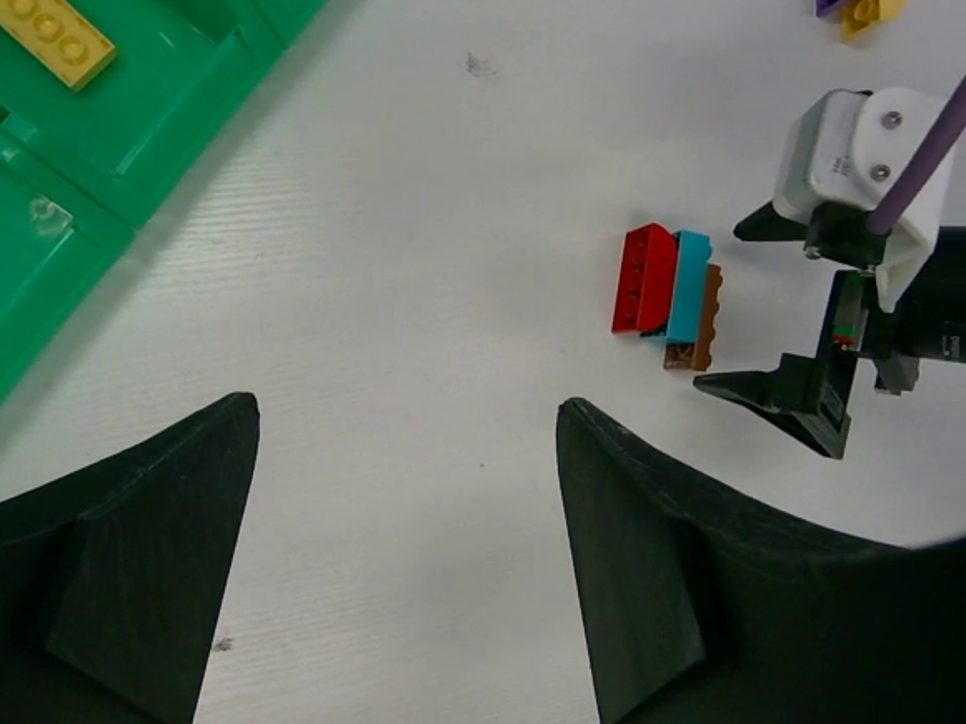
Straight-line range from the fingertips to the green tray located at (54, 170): 21.6 centimetres.
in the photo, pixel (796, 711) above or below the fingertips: Below.
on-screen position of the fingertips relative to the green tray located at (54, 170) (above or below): Below.
